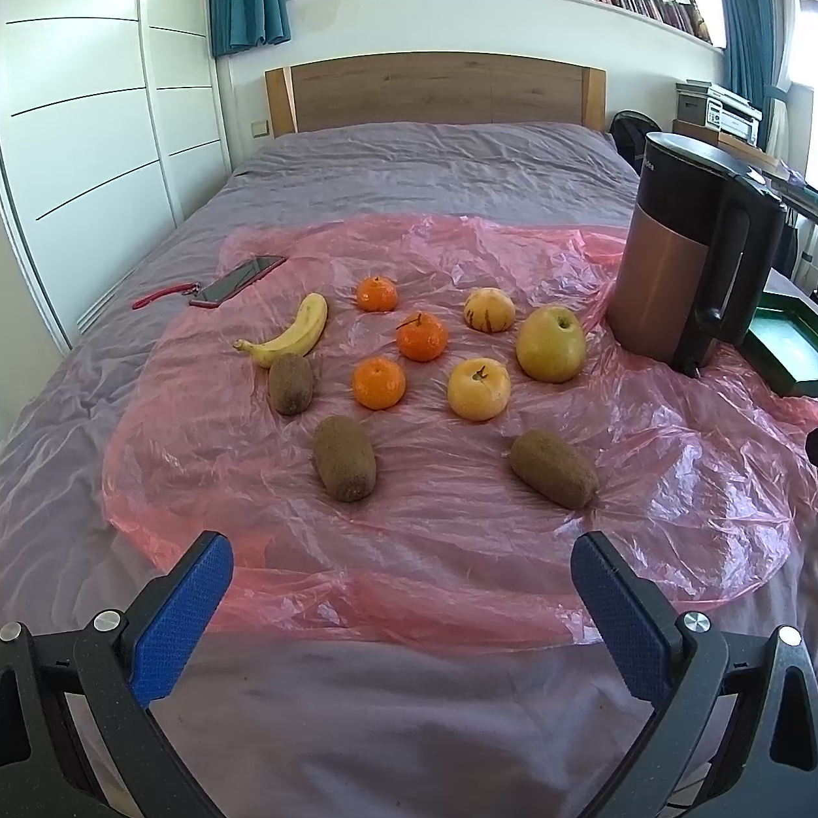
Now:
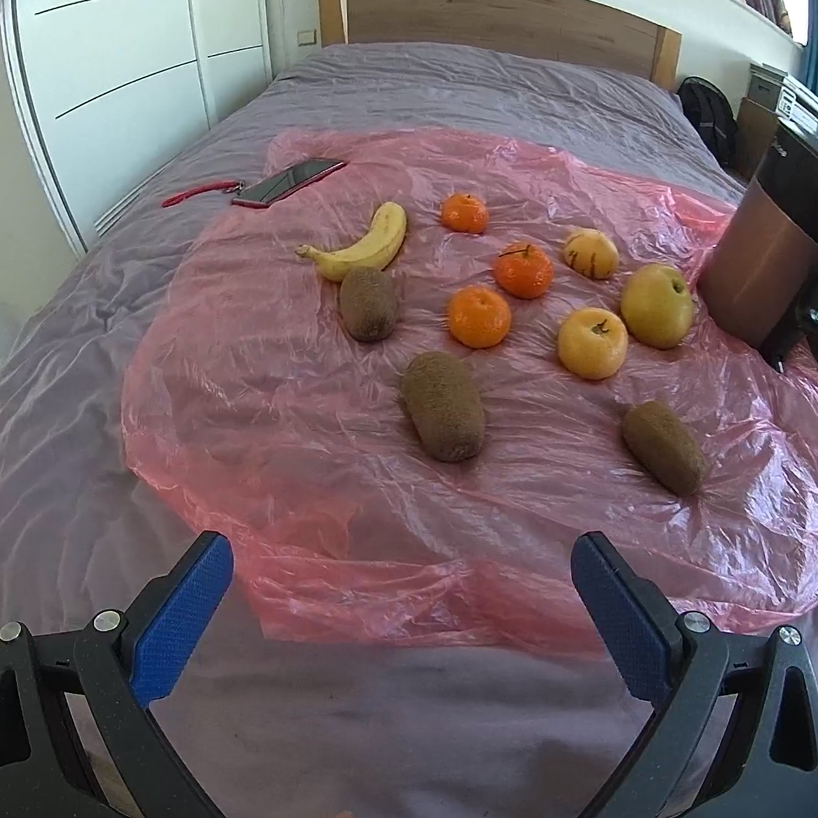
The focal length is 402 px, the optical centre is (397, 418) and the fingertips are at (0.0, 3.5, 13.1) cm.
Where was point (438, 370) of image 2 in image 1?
[334, 431]
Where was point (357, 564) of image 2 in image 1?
[257, 570]
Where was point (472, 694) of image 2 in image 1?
[361, 681]
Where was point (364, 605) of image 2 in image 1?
[260, 600]
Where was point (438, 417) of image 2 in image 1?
[332, 467]
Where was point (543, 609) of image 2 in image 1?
[415, 608]
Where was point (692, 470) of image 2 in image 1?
[576, 483]
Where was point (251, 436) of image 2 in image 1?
[198, 494]
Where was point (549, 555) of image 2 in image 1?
[426, 567]
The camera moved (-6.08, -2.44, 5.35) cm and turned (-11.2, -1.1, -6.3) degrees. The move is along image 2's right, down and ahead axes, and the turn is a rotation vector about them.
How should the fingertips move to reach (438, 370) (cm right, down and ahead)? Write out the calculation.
Match in image 1: (334, 431)
Lens distortion: small
Without the rotation = (334, 431) rotated by (11.2, 1.1, 6.3) degrees = (344, 345)
Disparity in x = 344 - 438 = -94 px
Pixels from centre = 344 - 397 = -53 px
Depth = (focal length × move right - pixels from centre × move ahead) / disparity = (402 × (-6.08) - (-53) × 5.35) / (-94) = (-2444.16 - (-283.55)) / (-94) = -2160.61 / (-94) = 23.0 cm
Right of the camera = (x - centre x) × depth / focal length = (438 - 397) × 23.0 / 402 = 2.3 cm
Down from the camera = (y - centre y) × depth / focal length = (370 - 418) × 23.0 / 402 = -2.7 cm
From the fingertips = (right, down, depth) - fingertips = (2.3, -2.7, 23.0) - (0.0, 3.5, 13.1) = (2.3, -6.2, 9.9) cm
Would the fingertips close on that exact spot? no
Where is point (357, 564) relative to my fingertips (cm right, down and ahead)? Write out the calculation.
Match in image 1: (257, 570)
Lens distortion: too large to triangulate
Depth ≈ 16.1 cm
Right of the camera ≈ -1.7 cm
Down from the camera ≈ 6.1 cm
From the fingertips = (right, down, depth) - fingertips = (-1.7, 6.1, 16.1) - (0.0, 3.5, 13.1) = (-1.7, 2.6, 3.0) cm
Would the fingertips close on that exact spot? no
